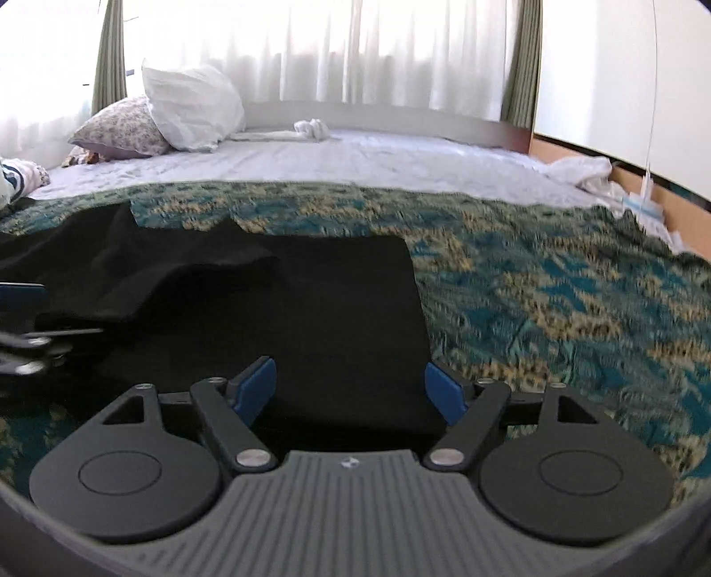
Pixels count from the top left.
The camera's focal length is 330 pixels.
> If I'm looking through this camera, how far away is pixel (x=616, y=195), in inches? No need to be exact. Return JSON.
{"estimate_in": 29}
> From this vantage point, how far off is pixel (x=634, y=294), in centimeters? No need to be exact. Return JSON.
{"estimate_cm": 28}
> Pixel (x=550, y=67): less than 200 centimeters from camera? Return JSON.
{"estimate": true}
